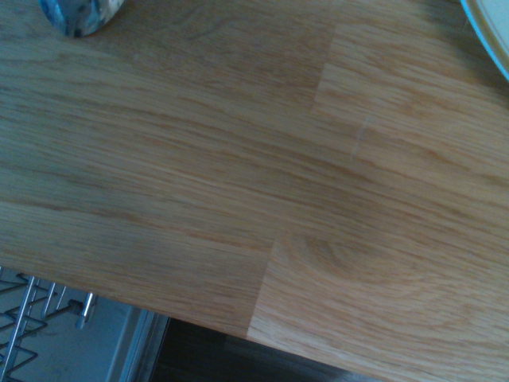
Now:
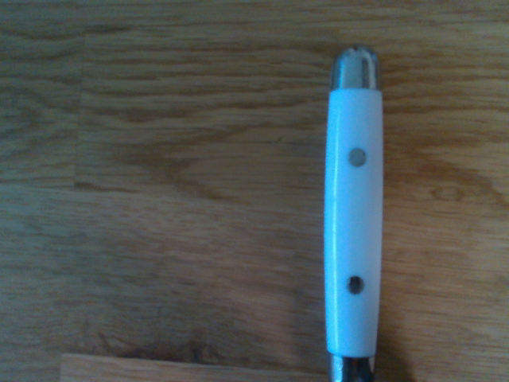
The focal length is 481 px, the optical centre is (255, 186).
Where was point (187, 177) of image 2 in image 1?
out of view
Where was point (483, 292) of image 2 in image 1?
out of view
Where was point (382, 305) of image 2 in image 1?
out of view
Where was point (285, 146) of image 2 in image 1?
out of view
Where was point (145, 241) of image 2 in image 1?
out of view
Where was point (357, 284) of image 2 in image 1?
out of view
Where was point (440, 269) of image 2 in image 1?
out of view
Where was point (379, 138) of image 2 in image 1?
out of view
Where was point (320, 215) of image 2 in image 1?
out of view
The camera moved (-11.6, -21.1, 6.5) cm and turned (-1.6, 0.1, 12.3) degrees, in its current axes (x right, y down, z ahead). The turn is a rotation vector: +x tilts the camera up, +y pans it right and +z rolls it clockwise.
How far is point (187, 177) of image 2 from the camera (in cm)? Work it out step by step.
In image 1: out of view, so can't triangulate
Depth by eye ≈ 15.1 cm
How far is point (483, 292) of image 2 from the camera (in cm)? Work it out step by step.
In image 1: out of view, so can't triangulate
Depth by eye ≈ 14.7 cm
